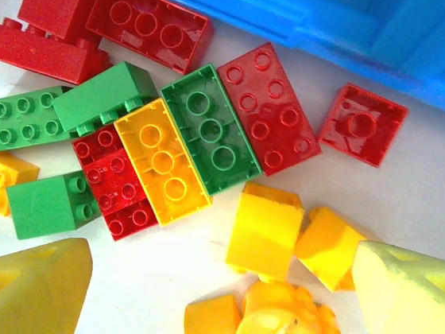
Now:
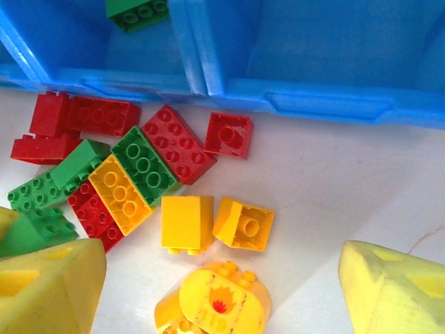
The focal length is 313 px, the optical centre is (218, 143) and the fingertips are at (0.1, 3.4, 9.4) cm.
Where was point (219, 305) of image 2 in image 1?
out of view
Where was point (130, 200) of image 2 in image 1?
[178, 178]
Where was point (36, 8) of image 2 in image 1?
out of view
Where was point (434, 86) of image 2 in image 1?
out of view
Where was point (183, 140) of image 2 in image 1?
[285, 111]
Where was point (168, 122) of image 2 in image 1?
[265, 72]
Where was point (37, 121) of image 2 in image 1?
[35, 2]
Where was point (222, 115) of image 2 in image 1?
[366, 94]
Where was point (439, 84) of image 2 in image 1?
out of view
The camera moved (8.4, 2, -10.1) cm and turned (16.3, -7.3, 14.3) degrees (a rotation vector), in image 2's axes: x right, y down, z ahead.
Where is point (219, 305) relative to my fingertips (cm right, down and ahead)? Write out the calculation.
Same point in image 1: out of view, so can't triangulate
Depth ≈ 21.3 cm
Right of the camera = (x - centre x) * depth / focal length = (219 - 218) * 21.3 / 313 = 0.1 cm
Down from the camera = (y - centre y) * depth / focal length = (305 - 143) * 21.3 / 313 = 11.0 cm
From the fingertips = (right, down, depth) - fingertips = (0.1, 11.0, 21.3) - (0.1, 3.4, 9.4) = (0.0, 7.6, 11.9) cm
Between the fingers? no
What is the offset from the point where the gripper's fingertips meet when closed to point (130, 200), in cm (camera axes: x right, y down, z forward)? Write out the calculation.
Same point in image 1: (178, 178)
Lens distortion: small
Without the rotation = (178, 178) rotated by (-16.3, 7.3, -14.3) degrees = (239, 277)
Parallax in x = 239 - 130 = 109 px
Pixels from centre = 239 - 218 = 21 px
Depth = (focal length * move right - pixels from centre * move ahead) / parallax = (313 * 8.4 - 21 * (-10.1)) / 109 = (2629.2 - (-212.1)) / 109 = 2841.3 / 109 = 26.1 cm
Right of the camera = (x - centre x) * depth / focal length = (130 - 218) * 26.1 / 313 = -7.3 cm
Down from the camera = (y - centre y) * depth / focal length = (200 - 143) * 26.1 / 313 = 4.8 cm
From the fingertips = (right, down, depth) - fingertips = (-7.3, 4.8, 26.1) - (0.1, 3.4, 9.4) = (-7.4, 1.4, 16.7) cm
Between the fingers? no
